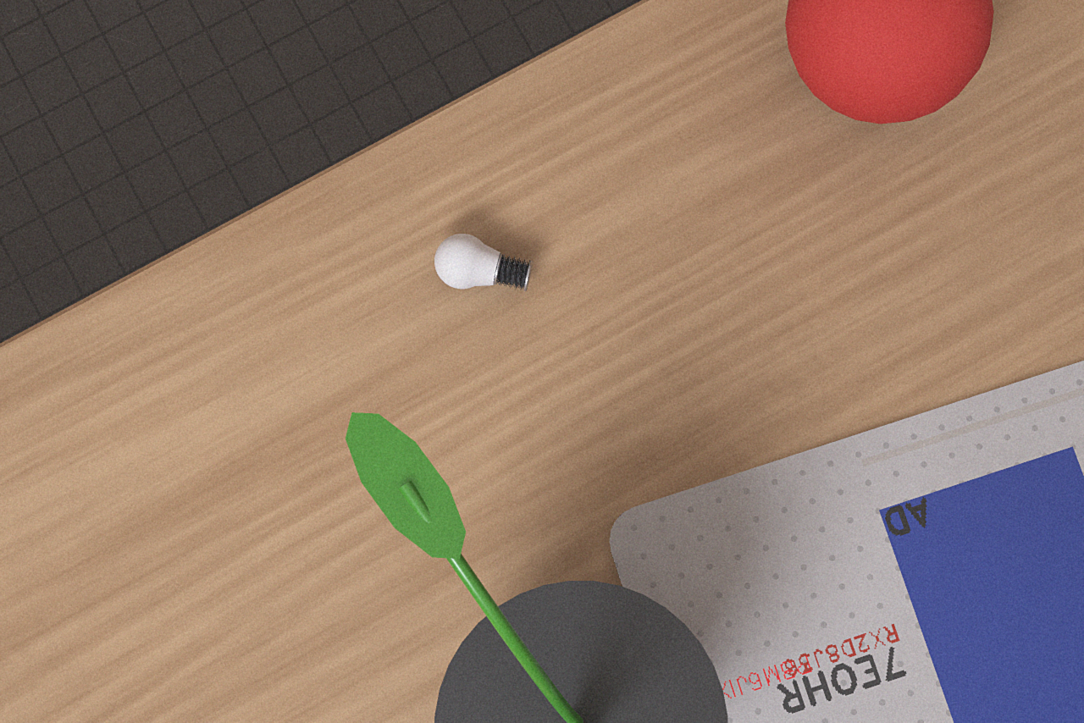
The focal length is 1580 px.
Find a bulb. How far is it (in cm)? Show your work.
Pixel: (478, 264)
Edge pixels: (434, 259), (531, 264)
Span in pixels = √((531 − 434)² + (264 − 259)²) = 97 px
Real span ≈ 3.5 cm
Depth = focal length × real span ÷ span in pixels = 1580 × 3.5 ÷ 97 = 57.0 cm
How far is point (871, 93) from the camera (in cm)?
53.6
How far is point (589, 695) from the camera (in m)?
0.475
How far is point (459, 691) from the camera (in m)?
0.475
